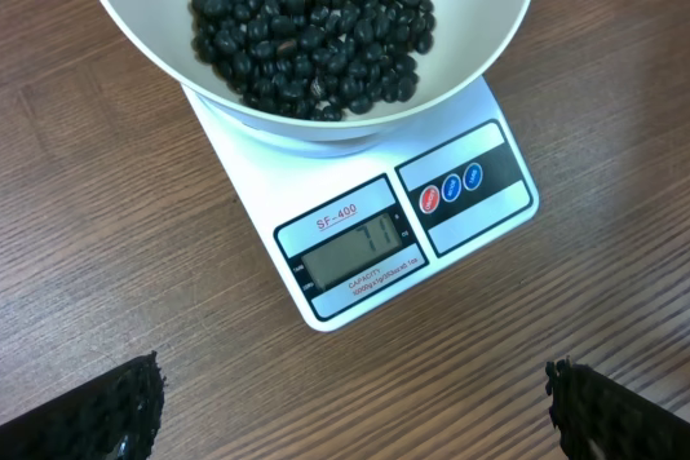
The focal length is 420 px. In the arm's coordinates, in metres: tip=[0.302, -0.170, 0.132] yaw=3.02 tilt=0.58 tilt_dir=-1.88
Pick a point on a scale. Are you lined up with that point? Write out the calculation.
Scale: pixel (370, 215)
Where the gripper would land: (334, 324)
Gap right in the picture ≈ 0.017 m
Gap up in the picture ≈ 0.058 m
Picture right, in the arm's axes = (cos(yaw), sin(yaw)) = (cos(3.02), sin(3.02)) = (-0.993, 0.121)
Picture up, in the arm's axes = (-sin(yaw), cos(yaw)) = (-0.121, -0.993)
Move = gap right × picture right + gap up × picture up = 0.017 × (-0.993, 0.121) + 0.058 × (-0.121, -0.993) = (-0.024, -0.056) m
New position = tip + move = (0.302, -0.170) + (-0.024, -0.056) = (0.278, -0.226) m
Distance to move = √((-0.024)² + (-0.056)²) = 0.061 m
Lined up (within 0.02 m)? 0.061 ≥ 0.02, so no
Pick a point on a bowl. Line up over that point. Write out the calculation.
Bowl: pixel (478, 23)
Where the gripper would land: (334, 324)
Gap right in the picture ≈ 0.056 m
Gap up in the picture ≈ 0.134 m
Picture right, in the arm's axes = (cos(yaw), sin(yaw)) = (cos(3.02), sin(3.02)) = (-0.993, 0.121)
Picture up, in the arm's axes = (-sin(yaw), cos(yaw)) = (-0.121, -0.993)
Move = gap right × picture right + gap up × picture up = 0.056 × (-0.993, 0.121) + 0.134 × (-0.121, -0.993) = (-0.072, -0.126) m
New position = tip + move = (0.302, -0.170) + (-0.072, -0.126) = (0.230, -0.296) m
Distance to move = √((-0.072)² + (-0.126)²) = 0.145 m
Already lined up (within 0.02 m)? 0.145 ≥ 0.02, so no
